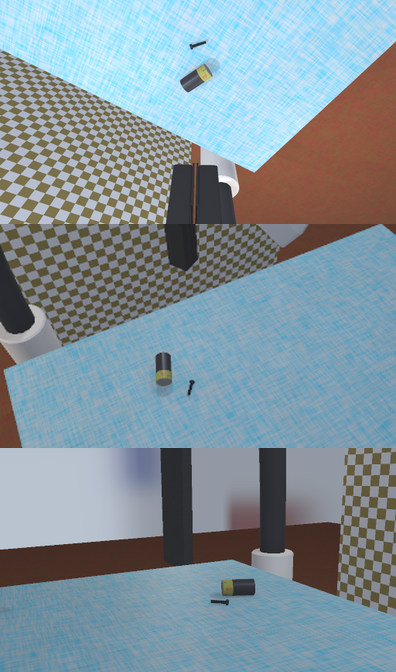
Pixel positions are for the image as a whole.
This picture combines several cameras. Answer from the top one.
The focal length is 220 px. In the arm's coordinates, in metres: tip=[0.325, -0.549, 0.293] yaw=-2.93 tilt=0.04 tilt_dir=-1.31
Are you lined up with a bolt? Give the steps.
Bolt: at (197, 44)
Spot straight below the gripper: (198, 44)
Offset right in the picture: about -0.002 m
Offset up in the picture: about -0.001 m
Picture right, in the arm's axes = (cos(yaw), sin(yaw)) = (cos(-2.93), sin(-2.93)) = (-0.978, -0.210)
Picture up, in the arm's axes = (-sin(yaw), cos(yaw)) = (0.210, -0.978)
Move = offset right * picture right + offset up * picture up = -0.002 * (-0.978, -0.210) + (-0.001) * (0.210, -0.978) = (0.002, 0.001) m
New position = tip + move = (0.325, -0.549) + (0.002, 0.001) = (0.327, -0.548) m
Length of the move = sqrt(0.002^2 + 0.001^2) = 0.002 m
Lined up (within 0.02 m)? 0.002 < 0.02, so yes
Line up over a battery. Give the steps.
Battery: at (196, 78)
Spot straight below the gripper: (198, 44)
Offset right in the picture: about -0.003 m
Offset up in the picture: about -0.048 m
Picture right, in the arm's axes = (cos(yaw), sin(yaw)) = (cos(-2.93), sin(-2.93)) = (-0.978, -0.210)
Picture up, in the arm's axes = (-sin(yaw), cos(yaw)) = (0.210, -0.978)
Move = offset right * picture right + offset up * picture up = -0.003 * (-0.978, -0.210) + (-0.048) * (0.210, -0.978) = (-0.007, 0.048) m
New position = tip + move = (0.325, -0.549) + (-0.007, 0.048) = (0.318, -0.501) m
Length of the move = sqrt((-0.007)^2 + 0.048^2) = 0.049 m
Lined up already (within 0.02 m)? 0.049 >= 0.02, so no
